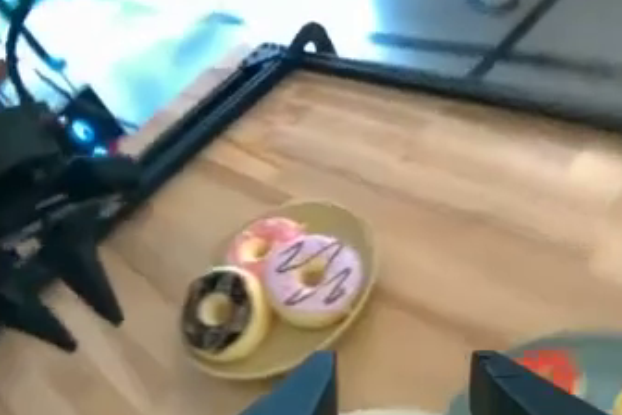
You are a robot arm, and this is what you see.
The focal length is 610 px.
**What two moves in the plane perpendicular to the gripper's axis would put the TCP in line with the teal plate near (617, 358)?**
Right 15.9 centimeters, then down 13.1 centimeters

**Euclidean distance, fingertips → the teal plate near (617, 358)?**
Approx. 32.8 centimeters

